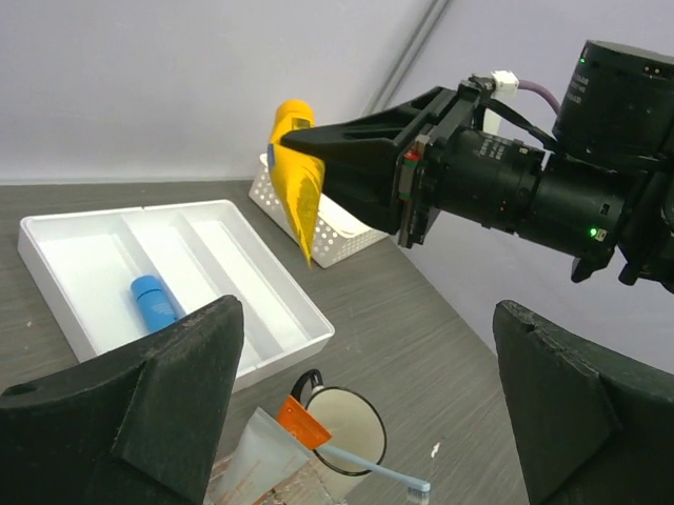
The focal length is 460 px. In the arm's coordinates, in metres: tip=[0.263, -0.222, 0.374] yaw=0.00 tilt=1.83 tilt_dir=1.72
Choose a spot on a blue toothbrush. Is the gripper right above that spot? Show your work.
Blue toothbrush: at (371, 463)
Where the gripper would land: below the image
Error right in the image ≈ 0.136 m
Error up in the image ≈ 0.126 m
Image right, in the arm's axes = (cos(yaw), sin(yaw)) = (cos(0.00), sin(0.00)) = (1.000, 0.000)
Image up, in the arm's axes = (-sin(yaw), cos(yaw)) = (0.000, 1.000)
Move = error right × image right + error up × image up = 0.136 × (1.000, 0.000) + 0.126 × (0.000, 1.000) = (0.136, 0.126) m
Target = tip + move = (0.263, -0.222) + (0.136, 0.126) = (0.399, -0.096) m
Length of the move = √(0.136² + 0.126²) = 0.185 m
Lined up (within 0.02 m)? 0.185 ≥ 0.02, so no
